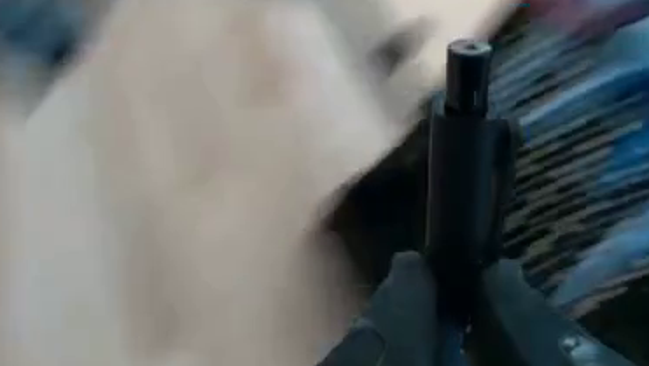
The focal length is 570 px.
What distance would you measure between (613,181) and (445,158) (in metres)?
0.28

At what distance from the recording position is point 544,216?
0.34 metres

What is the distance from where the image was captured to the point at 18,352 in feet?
0.98

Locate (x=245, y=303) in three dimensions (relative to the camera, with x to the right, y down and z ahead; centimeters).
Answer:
(-4.9, 7.8, 37.1)

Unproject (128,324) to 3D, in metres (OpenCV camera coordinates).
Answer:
(-0.107, 0.079, 0.330)

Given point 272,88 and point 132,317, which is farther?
point 272,88

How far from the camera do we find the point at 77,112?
1.312 feet

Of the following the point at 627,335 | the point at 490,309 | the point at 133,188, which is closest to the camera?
the point at 490,309

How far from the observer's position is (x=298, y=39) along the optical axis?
1.881 feet

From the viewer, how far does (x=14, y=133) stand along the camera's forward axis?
1.210 ft

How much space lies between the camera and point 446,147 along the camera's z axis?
8.9 cm

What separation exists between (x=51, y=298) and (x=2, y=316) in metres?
0.02

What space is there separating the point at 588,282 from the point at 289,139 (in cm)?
26.2

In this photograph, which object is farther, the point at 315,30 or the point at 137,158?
the point at 315,30

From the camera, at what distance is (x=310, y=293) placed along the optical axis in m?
0.40

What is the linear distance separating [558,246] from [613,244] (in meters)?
0.03

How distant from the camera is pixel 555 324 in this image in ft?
0.23

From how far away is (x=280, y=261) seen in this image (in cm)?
40.3

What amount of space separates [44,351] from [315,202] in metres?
0.21

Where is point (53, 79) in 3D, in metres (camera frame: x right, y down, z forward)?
(-0.181, -0.070, 0.407)

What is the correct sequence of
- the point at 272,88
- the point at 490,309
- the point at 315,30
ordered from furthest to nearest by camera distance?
the point at 315,30
the point at 272,88
the point at 490,309

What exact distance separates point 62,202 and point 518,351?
340 millimetres

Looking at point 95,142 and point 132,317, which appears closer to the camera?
point 132,317
